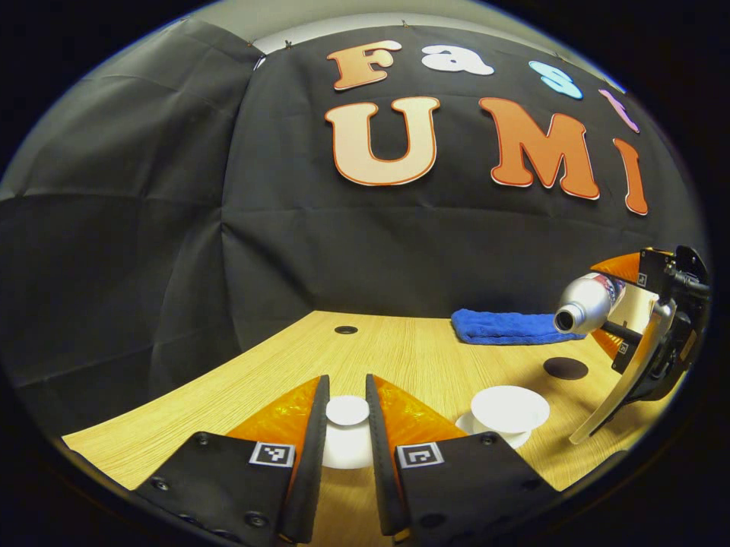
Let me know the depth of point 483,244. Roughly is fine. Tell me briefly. From where the picture was taken, point 483,244 is about 58cm away.
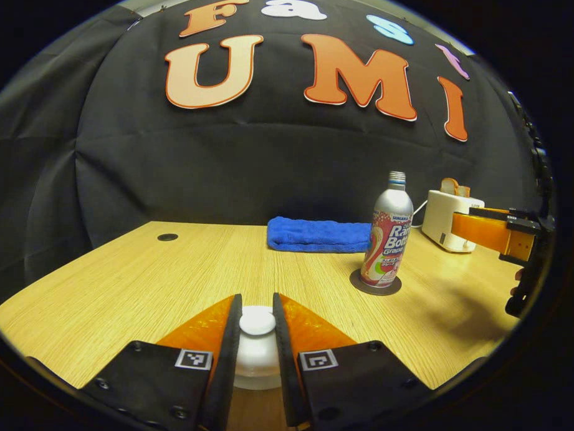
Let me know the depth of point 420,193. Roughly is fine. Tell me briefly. From where the picture was taken, point 420,193 is about 58cm away.
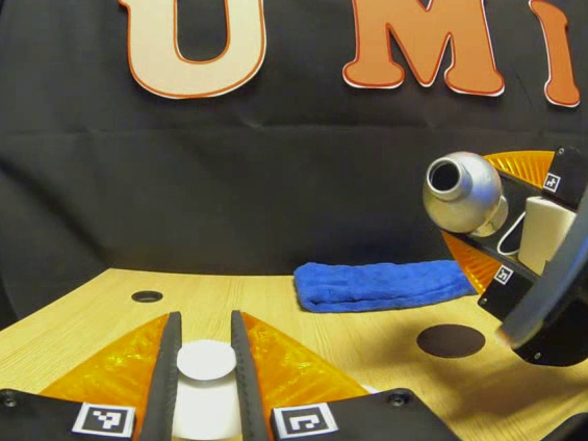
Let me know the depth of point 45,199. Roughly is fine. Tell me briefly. From where the picture was taken, point 45,199 is about 55cm away.
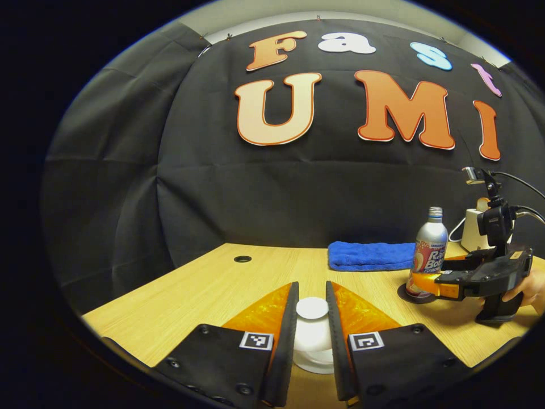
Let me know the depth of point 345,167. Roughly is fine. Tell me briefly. From where the picture was taken, point 345,167 is about 53cm away.
